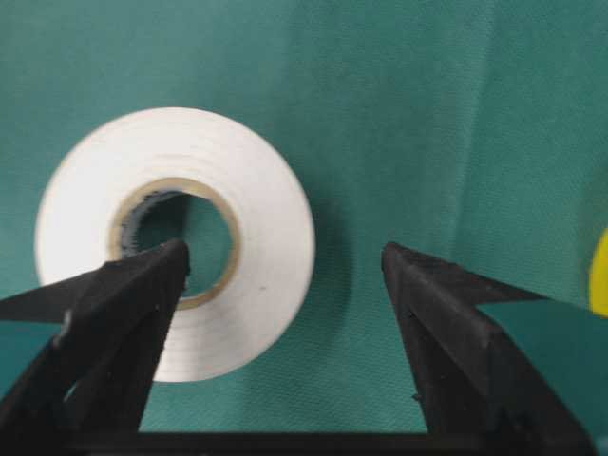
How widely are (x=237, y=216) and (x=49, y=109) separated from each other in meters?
0.072

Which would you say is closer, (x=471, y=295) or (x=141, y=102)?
(x=471, y=295)

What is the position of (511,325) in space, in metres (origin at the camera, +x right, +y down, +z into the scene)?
(0.032, 0.013, 0.093)

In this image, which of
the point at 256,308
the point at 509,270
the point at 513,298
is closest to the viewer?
the point at 513,298

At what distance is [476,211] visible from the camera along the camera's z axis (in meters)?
0.190

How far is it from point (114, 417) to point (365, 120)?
0.116 metres

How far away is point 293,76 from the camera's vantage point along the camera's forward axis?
19.2 centimetres

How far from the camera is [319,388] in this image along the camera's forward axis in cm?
18.6

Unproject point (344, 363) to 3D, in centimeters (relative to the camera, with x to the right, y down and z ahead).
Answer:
(1.3, 3.8, 18.7)

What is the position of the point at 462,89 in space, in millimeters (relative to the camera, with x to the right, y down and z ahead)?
(50, -46, 192)

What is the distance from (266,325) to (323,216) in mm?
40

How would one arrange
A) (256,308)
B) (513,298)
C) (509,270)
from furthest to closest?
(509,270)
(256,308)
(513,298)

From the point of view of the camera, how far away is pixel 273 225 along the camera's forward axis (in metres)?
0.170

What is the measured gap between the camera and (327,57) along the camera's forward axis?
19.2cm

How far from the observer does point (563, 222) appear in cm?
19.0

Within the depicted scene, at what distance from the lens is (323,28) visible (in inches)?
7.59

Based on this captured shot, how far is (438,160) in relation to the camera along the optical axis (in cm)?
19.0

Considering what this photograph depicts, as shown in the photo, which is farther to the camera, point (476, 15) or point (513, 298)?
point (476, 15)

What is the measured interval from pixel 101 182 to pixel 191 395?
0.224ft

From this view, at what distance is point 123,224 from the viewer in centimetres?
17.2

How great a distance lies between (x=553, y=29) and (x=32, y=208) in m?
0.171

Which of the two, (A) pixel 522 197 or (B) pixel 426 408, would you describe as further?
(A) pixel 522 197
